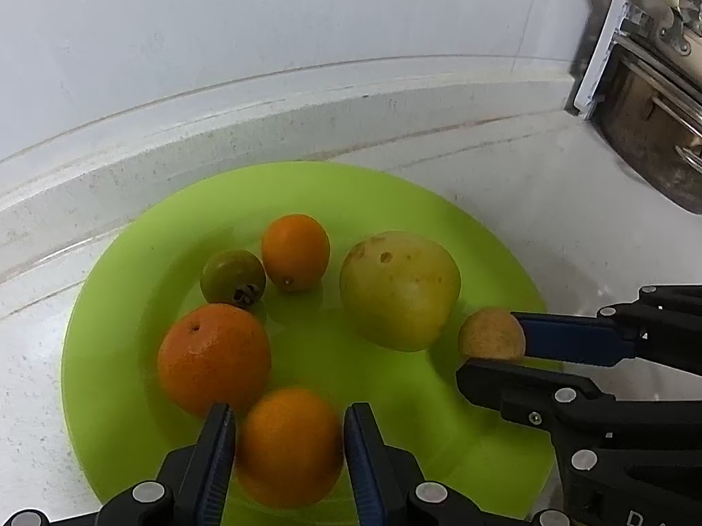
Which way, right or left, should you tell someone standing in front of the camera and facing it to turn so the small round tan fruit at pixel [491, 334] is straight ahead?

left

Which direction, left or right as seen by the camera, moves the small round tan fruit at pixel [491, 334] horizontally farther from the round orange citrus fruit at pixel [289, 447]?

right

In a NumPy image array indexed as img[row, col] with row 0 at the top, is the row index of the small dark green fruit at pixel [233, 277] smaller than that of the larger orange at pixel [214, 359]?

yes

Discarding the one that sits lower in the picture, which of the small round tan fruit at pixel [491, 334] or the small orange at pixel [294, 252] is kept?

the small orange

